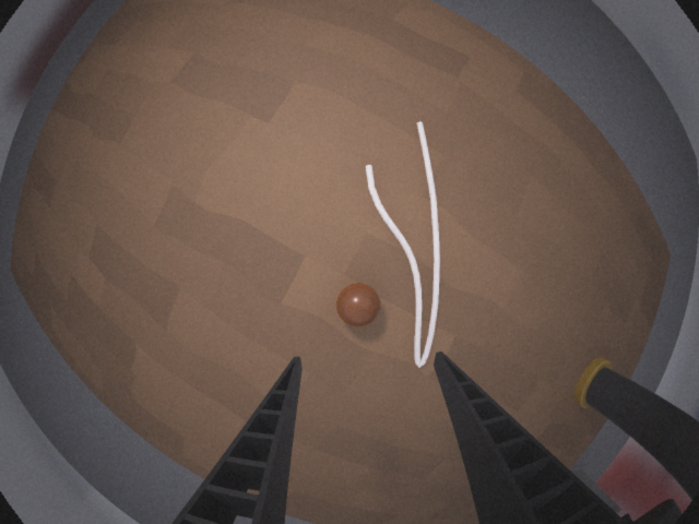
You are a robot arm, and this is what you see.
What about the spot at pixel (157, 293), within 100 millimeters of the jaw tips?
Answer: No.
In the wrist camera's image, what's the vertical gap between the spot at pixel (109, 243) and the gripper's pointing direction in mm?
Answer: Up 17 millimeters.
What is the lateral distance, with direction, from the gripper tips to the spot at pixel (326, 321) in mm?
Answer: Left 29 millimeters.
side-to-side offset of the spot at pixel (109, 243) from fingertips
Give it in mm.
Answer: Left 320 millimeters.
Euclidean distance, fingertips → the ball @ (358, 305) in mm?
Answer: 108 millimeters.
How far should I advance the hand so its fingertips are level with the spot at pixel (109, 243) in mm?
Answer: 156 millimeters.
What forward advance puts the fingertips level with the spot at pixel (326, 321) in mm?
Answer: 135 millimeters.
